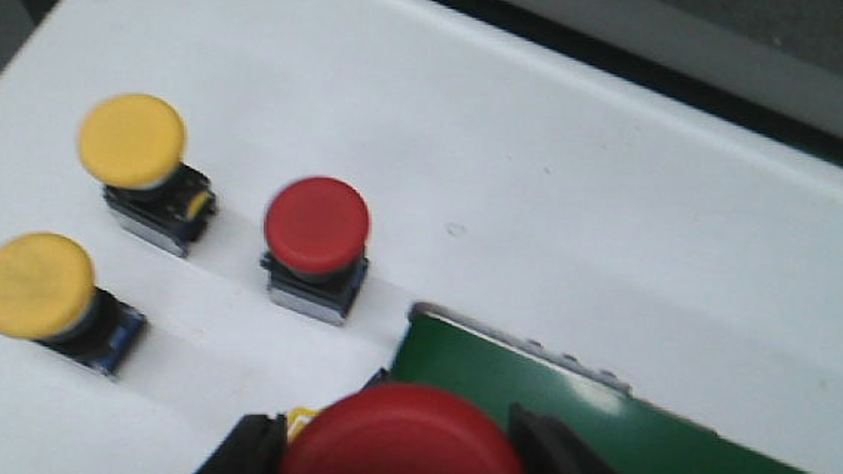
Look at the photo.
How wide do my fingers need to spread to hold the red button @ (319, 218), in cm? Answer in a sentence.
The red button @ (319, 218) measures 3.5 cm across.
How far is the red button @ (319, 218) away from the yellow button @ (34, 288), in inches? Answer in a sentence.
The distance separating the red button @ (319, 218) and the yellow button @ (34, 288) is roughly 3.9 in.
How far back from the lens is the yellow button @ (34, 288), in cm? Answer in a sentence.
The camera sees the yellow button @ (34, 288) at a depth of 24.9 cm.
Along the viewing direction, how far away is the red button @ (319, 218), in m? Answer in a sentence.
The depth of the red button @ (319, 218) is 0.260 m.
